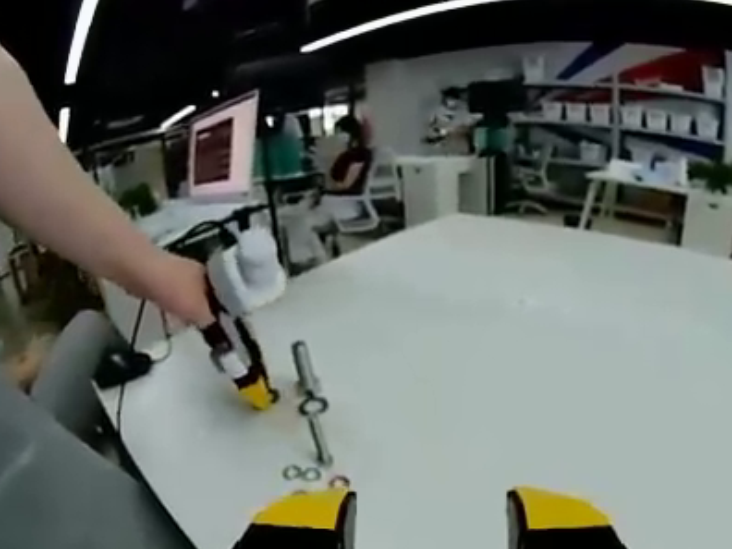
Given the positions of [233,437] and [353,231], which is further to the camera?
[353,231]

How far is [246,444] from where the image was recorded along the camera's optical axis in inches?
15.20

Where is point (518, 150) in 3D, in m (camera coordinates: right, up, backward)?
(2.020, 1.745, -4.868)

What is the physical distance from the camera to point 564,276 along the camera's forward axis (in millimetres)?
733

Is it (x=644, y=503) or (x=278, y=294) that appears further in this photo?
(x=278, y=294)

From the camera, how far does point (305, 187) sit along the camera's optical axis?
2.810m

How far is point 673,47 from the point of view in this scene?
3137 mm

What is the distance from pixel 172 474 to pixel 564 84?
5.618m

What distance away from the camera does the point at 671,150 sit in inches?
139.04

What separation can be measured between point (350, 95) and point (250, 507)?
6553 mm

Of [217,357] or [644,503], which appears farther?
[217,357]

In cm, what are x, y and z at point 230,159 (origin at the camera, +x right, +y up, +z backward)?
(-32.3, 27.4, -85.8)

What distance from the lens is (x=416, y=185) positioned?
11.724ft

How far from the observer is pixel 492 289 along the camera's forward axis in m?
0.705

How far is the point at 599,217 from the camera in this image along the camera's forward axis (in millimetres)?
3978

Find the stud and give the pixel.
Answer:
(302, 366)

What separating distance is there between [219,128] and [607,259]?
1002 mm

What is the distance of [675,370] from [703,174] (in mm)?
3065
